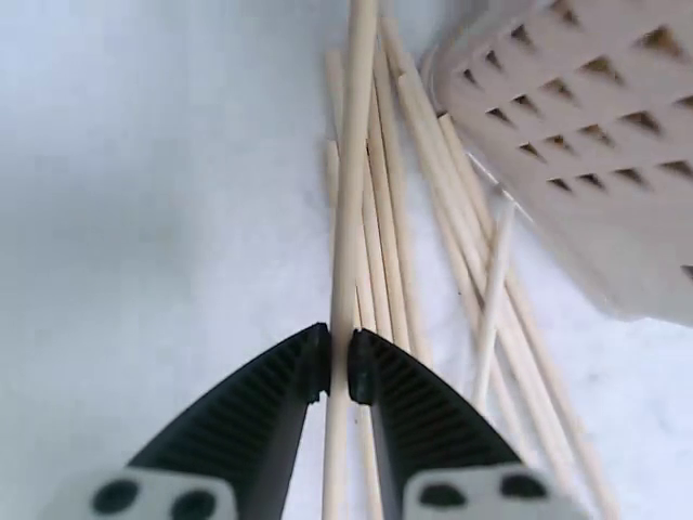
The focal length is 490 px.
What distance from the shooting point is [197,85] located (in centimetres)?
17.0

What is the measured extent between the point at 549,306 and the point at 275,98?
139 mm

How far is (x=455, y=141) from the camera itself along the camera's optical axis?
0.621ft

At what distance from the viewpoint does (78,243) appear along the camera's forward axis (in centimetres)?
16.6

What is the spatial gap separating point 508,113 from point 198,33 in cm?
10.8

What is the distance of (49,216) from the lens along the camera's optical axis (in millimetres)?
164

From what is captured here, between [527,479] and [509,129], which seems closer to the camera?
[527,479]

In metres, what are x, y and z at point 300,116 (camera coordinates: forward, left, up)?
(0.178, 0.021, 0.053)

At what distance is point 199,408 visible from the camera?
99mm

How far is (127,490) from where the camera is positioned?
2.90 inches

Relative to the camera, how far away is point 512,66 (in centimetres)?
14.1

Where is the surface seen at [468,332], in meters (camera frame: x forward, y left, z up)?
(0.200, -0.045, -0.029)

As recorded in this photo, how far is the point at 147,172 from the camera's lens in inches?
6.67

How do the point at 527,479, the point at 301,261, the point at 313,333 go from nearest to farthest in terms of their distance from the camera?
1. the point at 527,479
2. the point at 313,333
3. the point at 301,261

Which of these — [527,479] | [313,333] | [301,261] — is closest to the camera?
[527,479]

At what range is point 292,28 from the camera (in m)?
0.17

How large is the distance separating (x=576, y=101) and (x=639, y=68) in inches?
0.90

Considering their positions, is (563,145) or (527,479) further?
(563,145)

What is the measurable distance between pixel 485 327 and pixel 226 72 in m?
0.14

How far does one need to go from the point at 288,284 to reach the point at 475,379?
0.09 m

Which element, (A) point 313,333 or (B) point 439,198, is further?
(B) point 439,198

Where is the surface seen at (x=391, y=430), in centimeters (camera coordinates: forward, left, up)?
(9.6, -0.7, -3.3)

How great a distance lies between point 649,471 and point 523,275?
0.11 meters
